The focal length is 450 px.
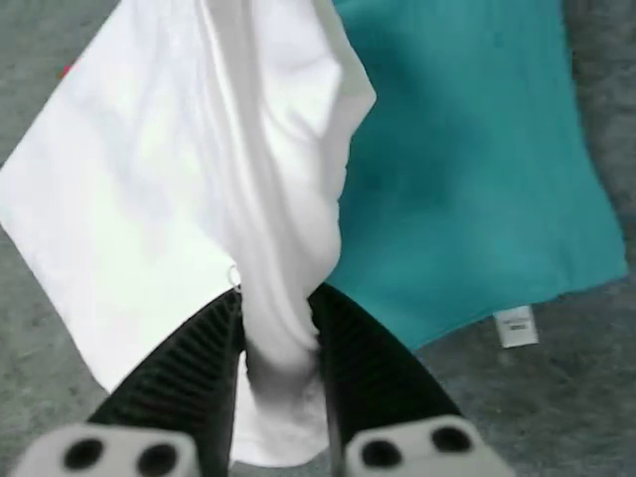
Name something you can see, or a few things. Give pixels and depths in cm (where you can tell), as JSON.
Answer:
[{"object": "teal shirt", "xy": [467, 178], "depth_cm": 19.0}, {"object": "white shirt", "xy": [149, 199]}]

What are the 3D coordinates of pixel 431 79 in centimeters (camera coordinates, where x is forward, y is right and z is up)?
(18.5, 4.9, 6.2)

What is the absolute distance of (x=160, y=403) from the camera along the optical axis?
0.085 meters

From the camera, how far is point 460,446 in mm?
76

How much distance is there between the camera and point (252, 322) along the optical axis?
0.385 ft

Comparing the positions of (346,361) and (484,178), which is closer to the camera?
(346,361)

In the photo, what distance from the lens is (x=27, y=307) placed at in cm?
22.0

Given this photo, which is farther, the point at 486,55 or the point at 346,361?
the point at 486,55

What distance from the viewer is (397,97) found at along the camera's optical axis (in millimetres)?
188

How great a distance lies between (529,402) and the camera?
0.724 ft

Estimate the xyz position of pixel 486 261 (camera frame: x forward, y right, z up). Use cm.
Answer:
(19.7, 7.6, -1.3)

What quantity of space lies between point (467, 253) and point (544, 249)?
0.107 feet

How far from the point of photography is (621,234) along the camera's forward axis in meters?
0.203

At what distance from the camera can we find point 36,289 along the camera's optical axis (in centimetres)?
21.8

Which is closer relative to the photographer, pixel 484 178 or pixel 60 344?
pixel 484 178

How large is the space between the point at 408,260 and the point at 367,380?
0.366 ft

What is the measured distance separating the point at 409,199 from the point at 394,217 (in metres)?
0.010

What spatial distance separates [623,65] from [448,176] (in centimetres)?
9.0
